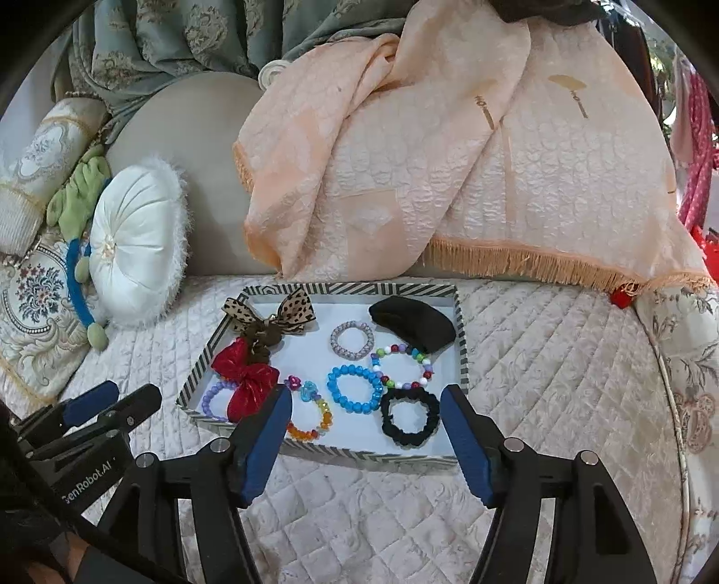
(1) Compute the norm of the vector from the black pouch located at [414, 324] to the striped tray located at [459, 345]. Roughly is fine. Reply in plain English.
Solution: As the crow flies, the black pouch located at [414, 324] to the striped tray located at [459, 345] is 6 cm.
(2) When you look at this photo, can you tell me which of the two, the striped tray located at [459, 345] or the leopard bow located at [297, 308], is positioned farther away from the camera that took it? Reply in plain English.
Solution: Of the striped tray located at [459, 345] and the leopard bow located at [297, 308], the more remote from the camera is the leopard bow.
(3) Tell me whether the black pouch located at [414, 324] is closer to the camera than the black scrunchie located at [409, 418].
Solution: nope
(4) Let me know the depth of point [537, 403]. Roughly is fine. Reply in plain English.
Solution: From the lens, point [537, 403] is about 25 cm away.
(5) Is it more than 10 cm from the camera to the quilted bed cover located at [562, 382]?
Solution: yep
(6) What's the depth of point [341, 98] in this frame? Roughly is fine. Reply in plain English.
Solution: In camera coordinates, point [341, 98] has a depth of 31 cm.
